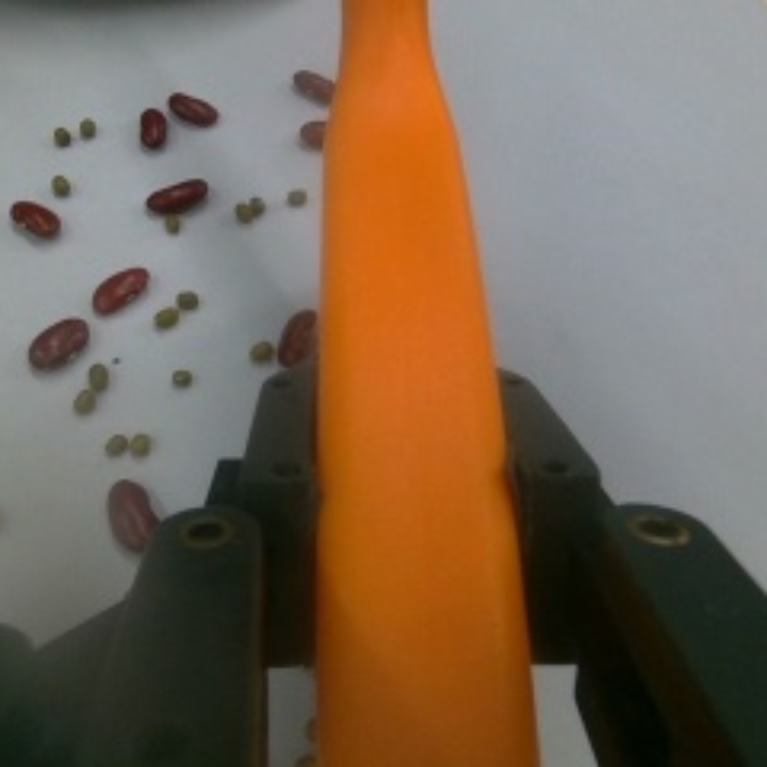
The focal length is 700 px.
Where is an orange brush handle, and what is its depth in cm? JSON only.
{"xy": [423, 647], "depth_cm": 7.1}
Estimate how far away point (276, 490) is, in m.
0.078
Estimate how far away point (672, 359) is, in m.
0.179
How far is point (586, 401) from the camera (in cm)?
16.9
